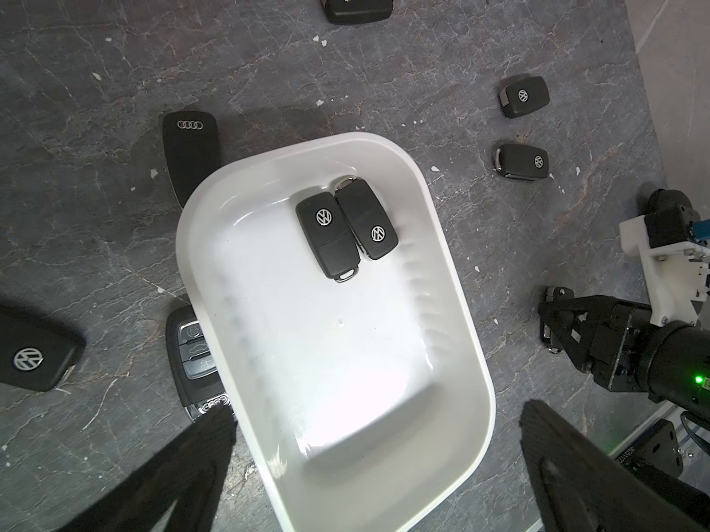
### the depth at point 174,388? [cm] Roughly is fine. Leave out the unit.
23

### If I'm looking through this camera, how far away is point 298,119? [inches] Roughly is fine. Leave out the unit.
10

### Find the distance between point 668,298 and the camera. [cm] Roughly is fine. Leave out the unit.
22

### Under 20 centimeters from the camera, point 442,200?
no

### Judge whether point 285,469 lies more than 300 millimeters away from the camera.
no

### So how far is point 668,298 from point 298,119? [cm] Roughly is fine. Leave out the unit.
33

